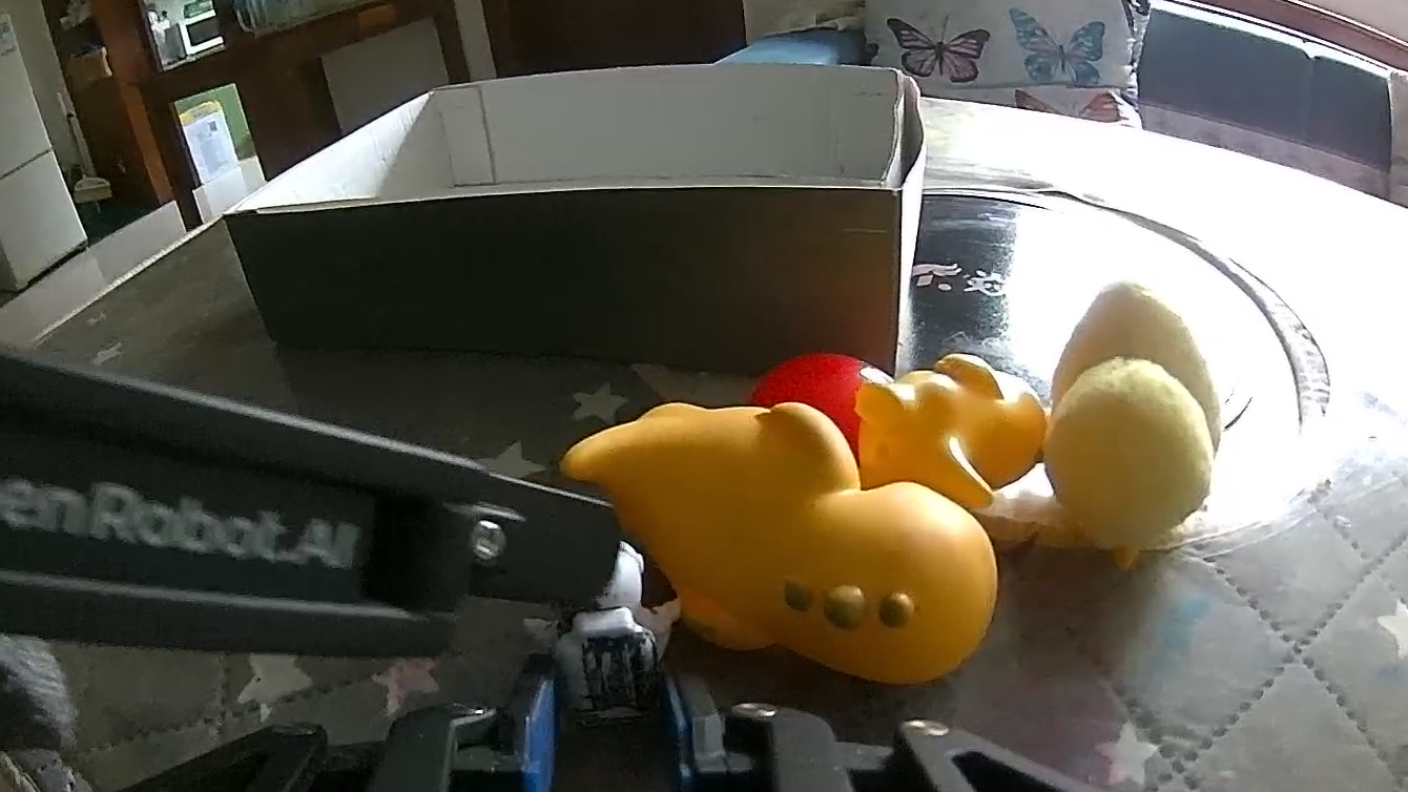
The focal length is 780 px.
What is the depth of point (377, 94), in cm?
253.0
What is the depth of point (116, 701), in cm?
19.4
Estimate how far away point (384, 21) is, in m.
1.992
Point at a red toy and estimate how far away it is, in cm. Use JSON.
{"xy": [826, 381], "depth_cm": 21.2}
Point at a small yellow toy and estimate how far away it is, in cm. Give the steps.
Position in the image: (767, 538)
Opposite edges: (710, 640), (845, 440)
Size in the image = sqrt((845 - 710)^2 + (640 - 440)^2) = 241 px
Physical size: about 5.1 cm
Depth = focal length * physical size / size in the image = 780 * 5.1 / 241 = 16.5 cm
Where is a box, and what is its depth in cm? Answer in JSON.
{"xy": [726, 221], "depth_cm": 23.2}
